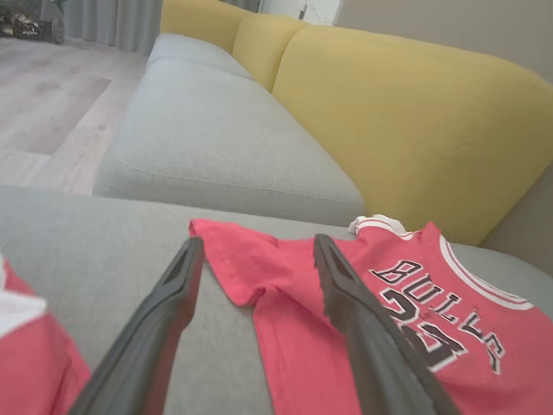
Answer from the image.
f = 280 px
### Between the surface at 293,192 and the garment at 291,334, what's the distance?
36.7 cm

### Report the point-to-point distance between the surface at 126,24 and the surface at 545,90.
352.3 cm

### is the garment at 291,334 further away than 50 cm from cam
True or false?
false

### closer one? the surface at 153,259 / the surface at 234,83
the surface at 153,259

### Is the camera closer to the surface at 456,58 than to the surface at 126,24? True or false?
true

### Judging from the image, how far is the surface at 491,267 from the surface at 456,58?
43.2 cm

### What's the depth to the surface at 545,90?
55.2 cm

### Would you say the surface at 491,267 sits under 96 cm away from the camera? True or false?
true

